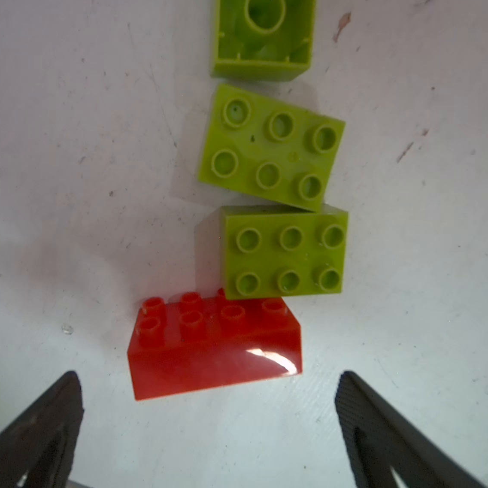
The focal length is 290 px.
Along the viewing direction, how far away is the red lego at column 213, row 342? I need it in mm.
Approximately 103mm.
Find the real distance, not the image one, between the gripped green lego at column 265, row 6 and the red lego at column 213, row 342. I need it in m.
Approximately 0.107m.
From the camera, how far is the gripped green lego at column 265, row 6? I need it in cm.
Approximately 9.3cm.
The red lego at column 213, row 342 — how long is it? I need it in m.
Approximately 0.062m.
